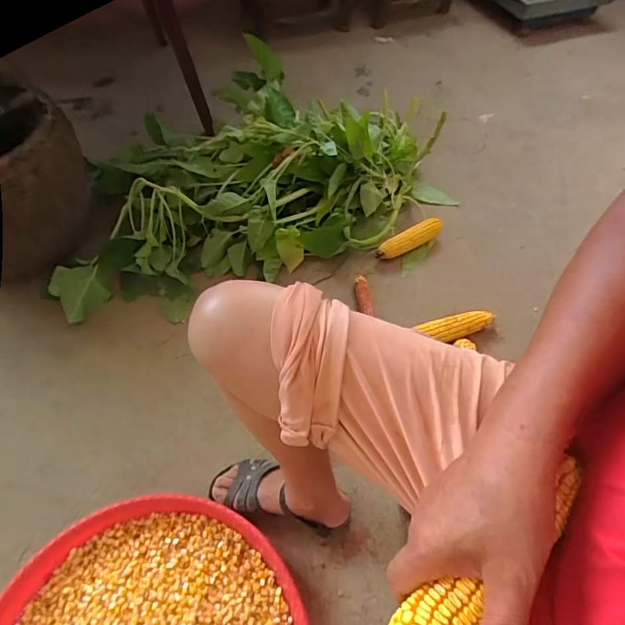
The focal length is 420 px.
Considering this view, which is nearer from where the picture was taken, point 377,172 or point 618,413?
point 618,413

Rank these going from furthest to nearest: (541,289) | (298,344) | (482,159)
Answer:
(482,159), (541,289), (298,344)

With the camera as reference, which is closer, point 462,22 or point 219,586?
point 219,586

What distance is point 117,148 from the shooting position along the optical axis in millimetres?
1372

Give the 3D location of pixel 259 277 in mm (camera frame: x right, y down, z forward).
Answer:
(-125, -83, 994)

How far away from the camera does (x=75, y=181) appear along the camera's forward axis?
0.886 meters

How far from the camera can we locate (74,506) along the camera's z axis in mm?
734

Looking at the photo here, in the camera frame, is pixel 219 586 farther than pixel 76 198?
No

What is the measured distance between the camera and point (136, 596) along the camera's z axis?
2.038ft

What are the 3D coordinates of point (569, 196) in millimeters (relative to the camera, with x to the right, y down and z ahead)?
(696, -315, 1146)

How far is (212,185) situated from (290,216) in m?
0.192

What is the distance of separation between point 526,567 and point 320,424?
0.194m

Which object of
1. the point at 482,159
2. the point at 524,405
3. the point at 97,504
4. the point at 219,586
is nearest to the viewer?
the point at 524,405

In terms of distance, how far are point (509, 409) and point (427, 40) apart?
68.37 inches

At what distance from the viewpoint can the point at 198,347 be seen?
0.400 meters

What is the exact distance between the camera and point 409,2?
152.8cm

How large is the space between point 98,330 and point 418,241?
29.47 inches

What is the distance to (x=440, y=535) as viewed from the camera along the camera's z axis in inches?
9.84

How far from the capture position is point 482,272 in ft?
3.341

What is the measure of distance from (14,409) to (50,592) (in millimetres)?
350

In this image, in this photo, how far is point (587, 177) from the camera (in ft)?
3.868

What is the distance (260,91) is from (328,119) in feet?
0.663

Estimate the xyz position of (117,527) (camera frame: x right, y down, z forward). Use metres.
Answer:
(-0.317, 0.350, 0.690)
